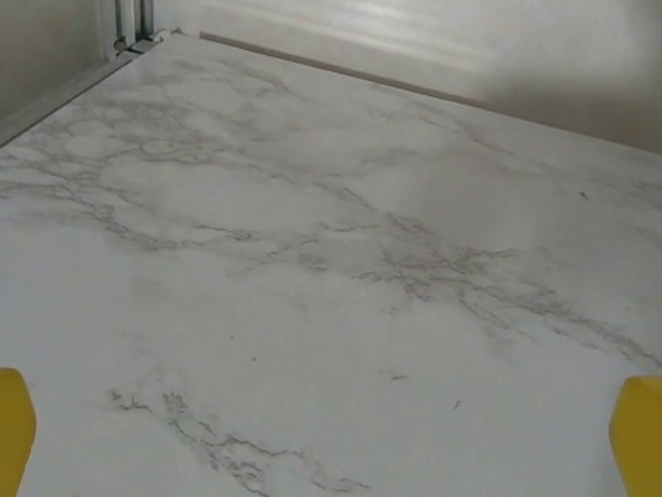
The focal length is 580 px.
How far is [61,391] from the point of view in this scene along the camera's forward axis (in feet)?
0.689

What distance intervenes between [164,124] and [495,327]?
0.233m

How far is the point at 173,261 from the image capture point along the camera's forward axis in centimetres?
27.1

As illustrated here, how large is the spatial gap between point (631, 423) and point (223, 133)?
0.312 meters

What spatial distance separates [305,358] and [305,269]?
53 mm

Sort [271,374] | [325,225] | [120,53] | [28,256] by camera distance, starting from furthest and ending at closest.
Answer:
1. [120,53]
2. [325,225]
3. [28,256]
4. [271,374]

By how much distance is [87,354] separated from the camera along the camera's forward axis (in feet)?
0.735

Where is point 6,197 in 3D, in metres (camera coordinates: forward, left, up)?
(0.286, 0.165, 0.026)

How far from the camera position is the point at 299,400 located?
0.224 meters

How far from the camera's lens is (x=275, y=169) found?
341 millimetres

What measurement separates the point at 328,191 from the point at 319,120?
0.280ft

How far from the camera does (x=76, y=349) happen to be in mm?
225

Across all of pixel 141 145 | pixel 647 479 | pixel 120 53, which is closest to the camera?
pixel 647 479

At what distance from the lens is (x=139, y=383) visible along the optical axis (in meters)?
0.218

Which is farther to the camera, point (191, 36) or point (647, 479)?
point (191, 36)

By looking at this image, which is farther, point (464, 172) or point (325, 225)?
point (464, 172)

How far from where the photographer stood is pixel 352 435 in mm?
216

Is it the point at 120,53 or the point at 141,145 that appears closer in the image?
the point at 141,145

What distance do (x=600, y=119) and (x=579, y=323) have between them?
253 millimetres

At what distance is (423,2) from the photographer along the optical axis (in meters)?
0.449

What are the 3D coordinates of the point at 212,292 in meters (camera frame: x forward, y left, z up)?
(0.259, 0.053, -0.019)

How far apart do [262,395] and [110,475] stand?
2.33 inches

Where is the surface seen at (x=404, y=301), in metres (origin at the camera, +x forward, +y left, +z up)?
(0.274, -0.034, -0.024)
